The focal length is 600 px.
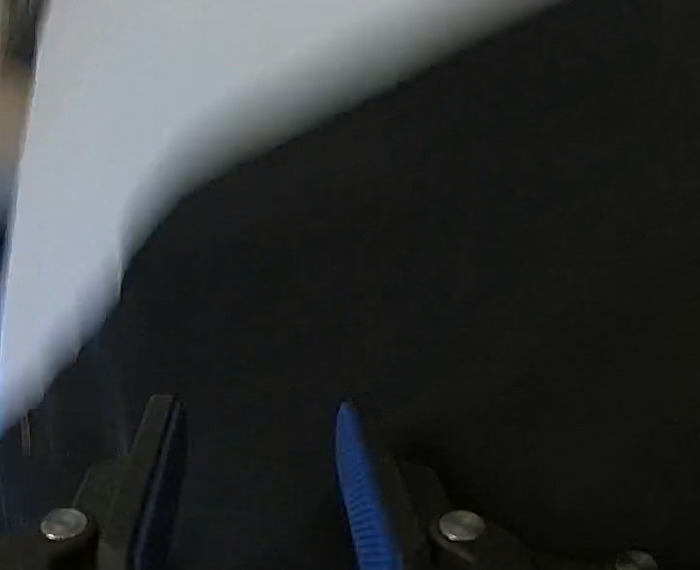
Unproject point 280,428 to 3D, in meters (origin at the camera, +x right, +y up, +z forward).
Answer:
(-0.023, -0.049, 0.199)

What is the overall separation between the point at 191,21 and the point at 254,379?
0.886 feet

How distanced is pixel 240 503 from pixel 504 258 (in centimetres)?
12.0

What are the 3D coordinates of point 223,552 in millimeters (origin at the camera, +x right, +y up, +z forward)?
(-41, -94, 192)

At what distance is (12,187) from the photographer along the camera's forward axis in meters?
1.46

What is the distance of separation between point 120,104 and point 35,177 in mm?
213

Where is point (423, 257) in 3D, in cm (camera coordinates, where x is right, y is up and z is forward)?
(2.2, 0.8, 17.8)

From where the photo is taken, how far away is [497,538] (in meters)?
0.08

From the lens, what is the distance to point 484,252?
16.4 centimetres

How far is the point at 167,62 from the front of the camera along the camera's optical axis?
380 millimetres

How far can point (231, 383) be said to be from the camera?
0.22 meters

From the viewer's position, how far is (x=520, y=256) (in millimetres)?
157

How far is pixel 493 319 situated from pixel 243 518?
109 mm

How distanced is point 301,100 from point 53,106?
0.49m

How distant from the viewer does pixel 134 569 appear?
0.07 meters

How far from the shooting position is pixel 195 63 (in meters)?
0.34

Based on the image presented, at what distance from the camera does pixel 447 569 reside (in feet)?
0.26
